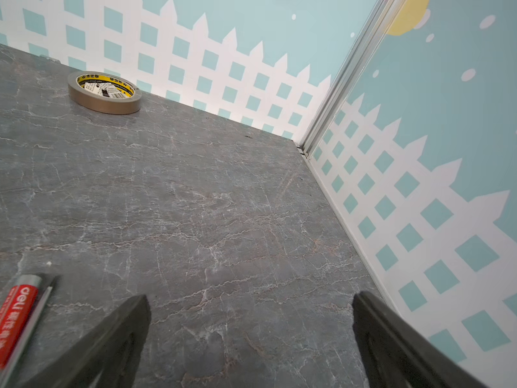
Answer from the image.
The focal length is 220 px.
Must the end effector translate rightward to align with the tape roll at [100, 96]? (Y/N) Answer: N
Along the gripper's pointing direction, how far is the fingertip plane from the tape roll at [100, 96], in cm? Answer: about 29.0cm
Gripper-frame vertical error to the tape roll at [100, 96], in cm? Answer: up 5.7cm
